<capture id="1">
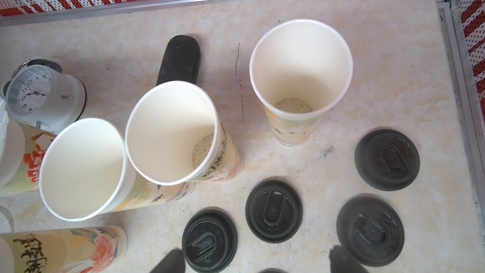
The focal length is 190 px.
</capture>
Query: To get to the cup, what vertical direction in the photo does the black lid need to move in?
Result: Up.
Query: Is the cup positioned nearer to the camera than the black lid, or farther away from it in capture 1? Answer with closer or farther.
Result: Closer.
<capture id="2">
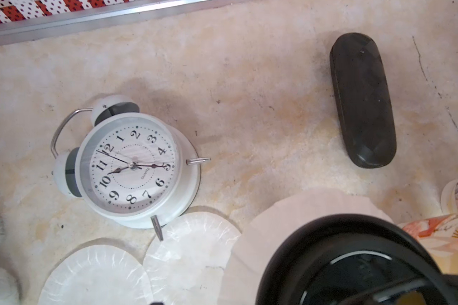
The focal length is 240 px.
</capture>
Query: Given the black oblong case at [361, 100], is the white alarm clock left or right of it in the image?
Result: Left.
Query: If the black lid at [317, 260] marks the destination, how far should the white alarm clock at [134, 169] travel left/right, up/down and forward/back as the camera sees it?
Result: Right: 0.152 metres; down: 0.039 metres; back: 0.150 metres.
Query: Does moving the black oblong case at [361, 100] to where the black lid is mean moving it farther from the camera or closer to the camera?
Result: Closer.
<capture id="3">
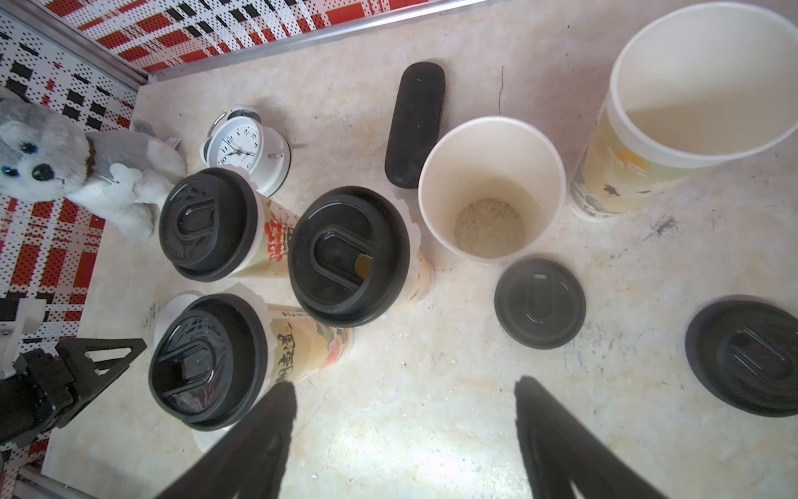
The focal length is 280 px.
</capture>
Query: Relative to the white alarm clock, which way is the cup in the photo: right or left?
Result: Right.
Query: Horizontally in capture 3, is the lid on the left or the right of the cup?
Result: Left.
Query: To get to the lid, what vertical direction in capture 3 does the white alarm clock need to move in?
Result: Down.
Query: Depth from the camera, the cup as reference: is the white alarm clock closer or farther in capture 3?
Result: Farther.
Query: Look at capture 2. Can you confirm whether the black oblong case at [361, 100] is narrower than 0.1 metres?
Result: Yes.
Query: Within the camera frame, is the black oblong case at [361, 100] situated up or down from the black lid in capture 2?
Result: Up.
